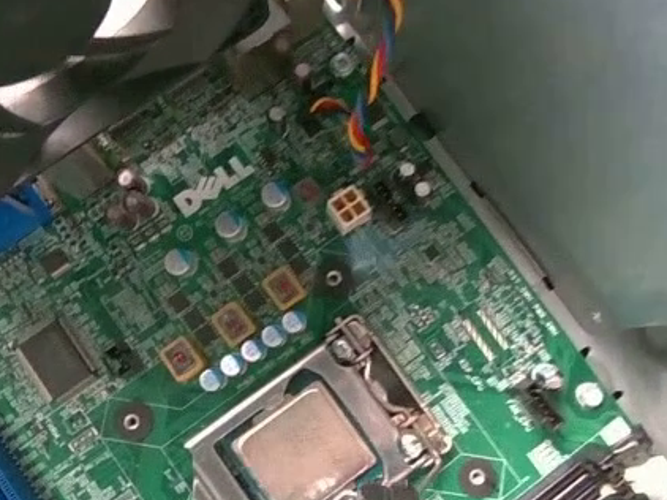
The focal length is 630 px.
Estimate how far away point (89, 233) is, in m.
0.195
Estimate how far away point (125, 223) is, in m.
0.190
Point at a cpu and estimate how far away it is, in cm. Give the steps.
Location: (297, 453)
Opposite edges: (259, 486), (349, 420)
Apparent span = √((349 - 259)² + (486 - 420)²) = 112 px
Physical span ≈ 3.3 cm
Distance from the camera = focal length × physical span / apparent span = 630 × 3.3 / 112 = 18.6 cm
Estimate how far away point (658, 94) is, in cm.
11.2
